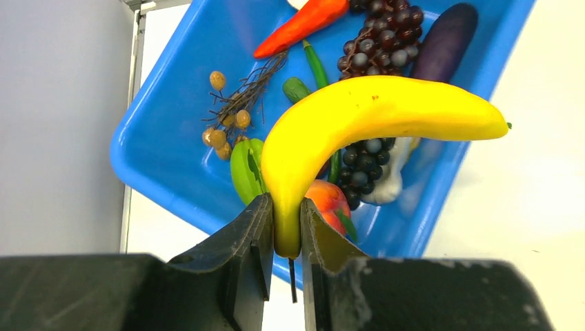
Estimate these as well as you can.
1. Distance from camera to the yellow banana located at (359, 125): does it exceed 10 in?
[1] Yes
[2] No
2
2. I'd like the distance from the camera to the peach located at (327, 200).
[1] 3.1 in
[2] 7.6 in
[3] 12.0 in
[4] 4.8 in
3
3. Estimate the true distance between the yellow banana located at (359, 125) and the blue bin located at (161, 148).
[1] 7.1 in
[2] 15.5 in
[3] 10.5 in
3
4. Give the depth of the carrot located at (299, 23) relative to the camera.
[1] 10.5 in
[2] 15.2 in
2
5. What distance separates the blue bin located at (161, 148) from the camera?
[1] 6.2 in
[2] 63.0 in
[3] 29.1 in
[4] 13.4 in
4
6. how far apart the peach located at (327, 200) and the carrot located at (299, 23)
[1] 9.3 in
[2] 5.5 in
1
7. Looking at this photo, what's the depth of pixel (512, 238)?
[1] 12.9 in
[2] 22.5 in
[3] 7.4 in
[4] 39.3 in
1
